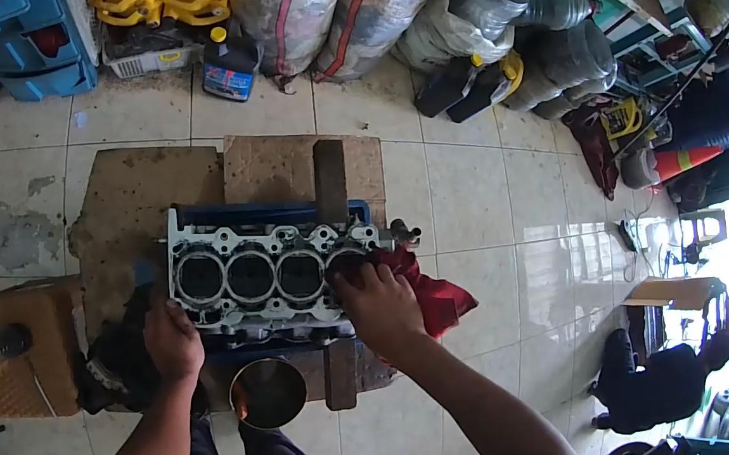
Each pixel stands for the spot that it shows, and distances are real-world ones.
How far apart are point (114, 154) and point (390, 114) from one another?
1081mm

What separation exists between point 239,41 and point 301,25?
0.647ft

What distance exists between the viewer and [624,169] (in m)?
2.394

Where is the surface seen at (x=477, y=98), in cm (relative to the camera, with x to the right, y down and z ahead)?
(46.7, -51.0, 146.7)

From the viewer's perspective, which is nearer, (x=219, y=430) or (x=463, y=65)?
(x=219, y=430)

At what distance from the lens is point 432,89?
1485mm

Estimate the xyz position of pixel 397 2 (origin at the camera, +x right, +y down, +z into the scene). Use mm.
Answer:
(124, -709, 1088)

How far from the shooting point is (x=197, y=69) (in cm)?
120.6

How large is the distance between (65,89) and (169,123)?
16.48 inches

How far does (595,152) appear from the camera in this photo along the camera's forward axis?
210.0 cm

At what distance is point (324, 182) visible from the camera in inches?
29.02

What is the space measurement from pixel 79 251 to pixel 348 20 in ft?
3.520

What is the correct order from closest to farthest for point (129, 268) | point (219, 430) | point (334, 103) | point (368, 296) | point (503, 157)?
point (368, 296)
point (129, 268)
point (219, 430)
point (334, 103)
point (503, 157)

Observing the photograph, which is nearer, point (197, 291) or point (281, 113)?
point (197, 291)

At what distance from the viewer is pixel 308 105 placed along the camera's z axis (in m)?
1.402

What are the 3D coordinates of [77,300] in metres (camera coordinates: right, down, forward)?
(-0.637, 0.175, 0.691)

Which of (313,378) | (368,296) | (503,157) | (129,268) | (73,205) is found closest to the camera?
(368,296)

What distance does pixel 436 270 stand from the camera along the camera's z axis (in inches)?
59.89

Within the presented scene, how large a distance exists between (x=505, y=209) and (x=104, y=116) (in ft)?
5.643

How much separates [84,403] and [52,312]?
0.205m

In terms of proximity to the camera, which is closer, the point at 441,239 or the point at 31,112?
the point at 31,112

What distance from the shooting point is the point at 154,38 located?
0.973m

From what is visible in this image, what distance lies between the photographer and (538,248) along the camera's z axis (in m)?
1.842
